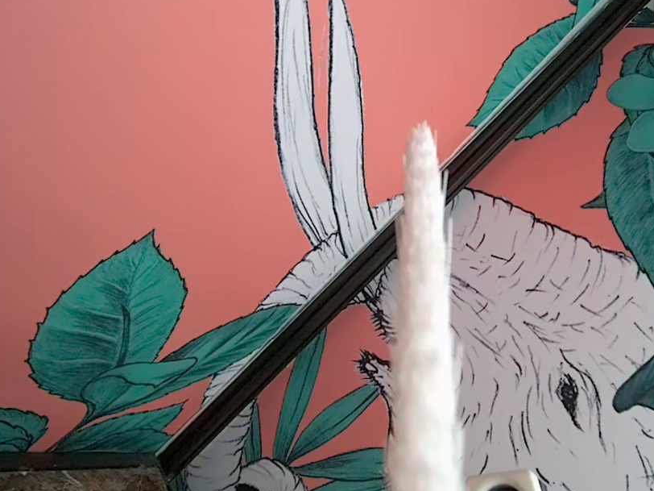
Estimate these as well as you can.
the spot at [606, 256] depth: 65.0 cm
farther target (the spot at [25, 237], the spot at [218, 347]): the spot at [218, 347]
lens-to-spot at [328, 208] distance: 71.4 cm
the spot at [576, 451] camera range: 60.4 cm
range to the spot at [512, 169]: 75.4 cm
camera depth of the spot at [345, 189]: 70.9 cm
